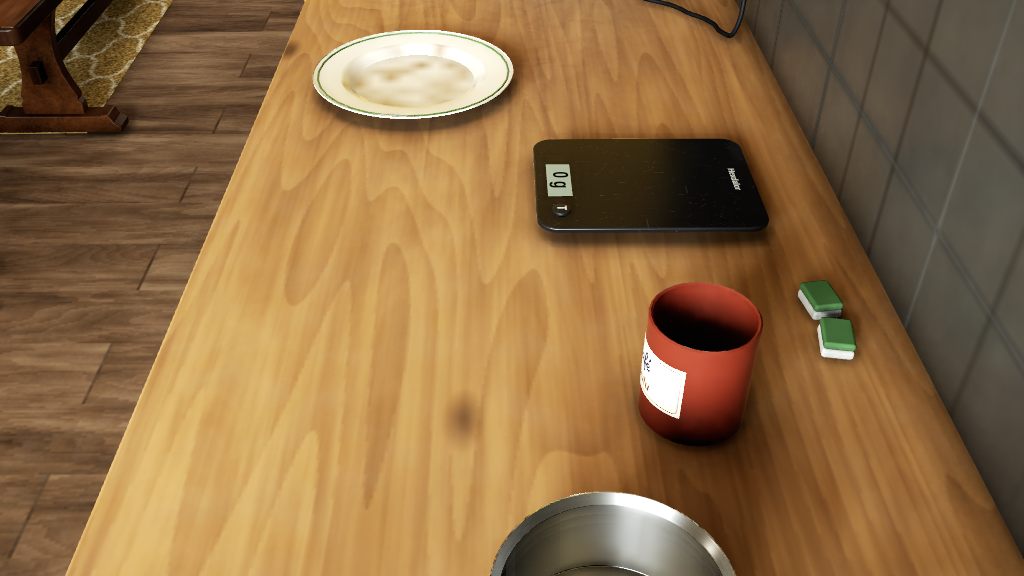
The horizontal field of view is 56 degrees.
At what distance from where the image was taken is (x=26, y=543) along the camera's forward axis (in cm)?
171.4

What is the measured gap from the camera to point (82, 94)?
309.0cm

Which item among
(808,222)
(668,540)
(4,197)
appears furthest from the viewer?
(4,197)

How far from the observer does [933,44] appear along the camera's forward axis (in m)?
0.747

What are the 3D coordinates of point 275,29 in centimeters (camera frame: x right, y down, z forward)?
(-87.1, -95.2, 351.8)

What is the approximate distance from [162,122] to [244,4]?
95.6 cm

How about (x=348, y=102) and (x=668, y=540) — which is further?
(x=348, y=102)

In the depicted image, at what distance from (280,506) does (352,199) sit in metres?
0.387

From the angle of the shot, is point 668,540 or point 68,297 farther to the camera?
point 68,297

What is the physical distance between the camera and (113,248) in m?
2.428

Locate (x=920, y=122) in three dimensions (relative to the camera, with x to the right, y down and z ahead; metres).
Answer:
(0.330, -0.134, 0.771)

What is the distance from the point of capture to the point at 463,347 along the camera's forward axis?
78.2 cm

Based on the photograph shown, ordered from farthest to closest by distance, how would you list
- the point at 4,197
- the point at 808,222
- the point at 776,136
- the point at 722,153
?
the point at 4,197 > the point at 776,136 > the point at 722,153 > the point at 808,222

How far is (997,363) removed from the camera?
653mm

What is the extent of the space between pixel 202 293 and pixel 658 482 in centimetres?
43.0

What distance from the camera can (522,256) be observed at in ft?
2.894

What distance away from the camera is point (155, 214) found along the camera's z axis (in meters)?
2.551

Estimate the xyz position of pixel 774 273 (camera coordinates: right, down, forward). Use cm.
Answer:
(23.7, -1.3, 86.3)

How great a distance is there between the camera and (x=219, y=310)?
2.687 ft

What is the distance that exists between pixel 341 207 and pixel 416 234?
91 mm

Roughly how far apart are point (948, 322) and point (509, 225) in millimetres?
397

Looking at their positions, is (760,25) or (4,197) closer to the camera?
(760,25)

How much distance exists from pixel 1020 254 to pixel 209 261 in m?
0.659
